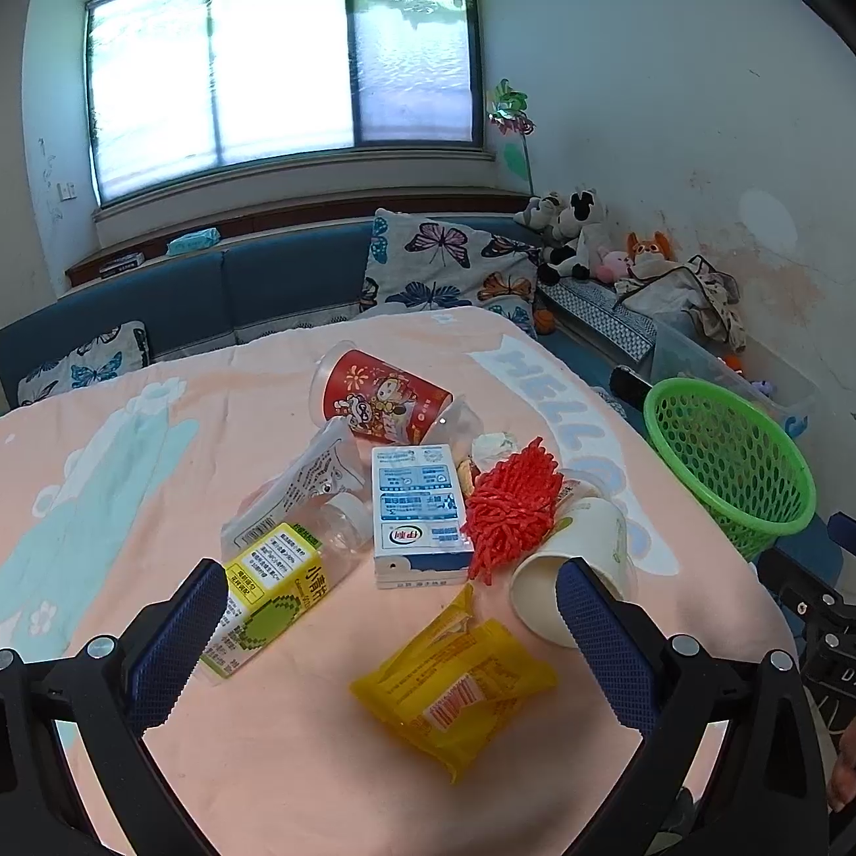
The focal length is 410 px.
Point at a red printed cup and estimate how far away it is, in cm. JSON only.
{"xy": [390, 405], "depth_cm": 34.6}
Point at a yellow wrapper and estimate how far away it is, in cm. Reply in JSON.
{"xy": [456, 681], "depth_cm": 18.6}
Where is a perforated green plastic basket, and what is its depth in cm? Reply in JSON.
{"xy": [694, 423], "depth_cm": 46.1}
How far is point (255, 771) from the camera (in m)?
0.170
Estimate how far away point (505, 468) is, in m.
0.266
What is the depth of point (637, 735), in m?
0.166
